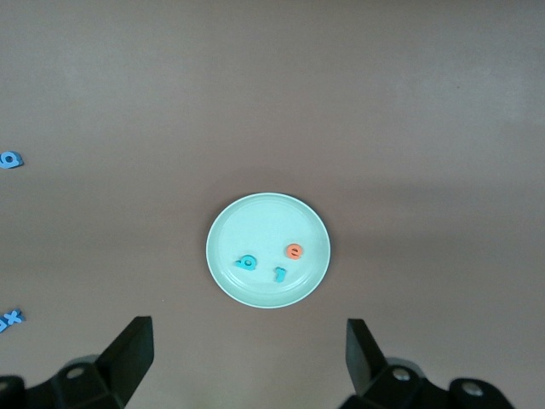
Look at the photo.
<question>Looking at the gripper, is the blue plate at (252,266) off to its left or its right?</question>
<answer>Left</answer>
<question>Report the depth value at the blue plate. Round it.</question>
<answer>55 centimeters</answer>
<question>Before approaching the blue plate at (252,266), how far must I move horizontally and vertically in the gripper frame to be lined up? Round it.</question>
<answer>2 centimeters left, then 8 centimeters down</answer>
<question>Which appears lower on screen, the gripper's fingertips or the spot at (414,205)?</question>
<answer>The gripper's fingertips</answer>
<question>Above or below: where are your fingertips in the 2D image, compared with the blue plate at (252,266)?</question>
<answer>Below</answer>
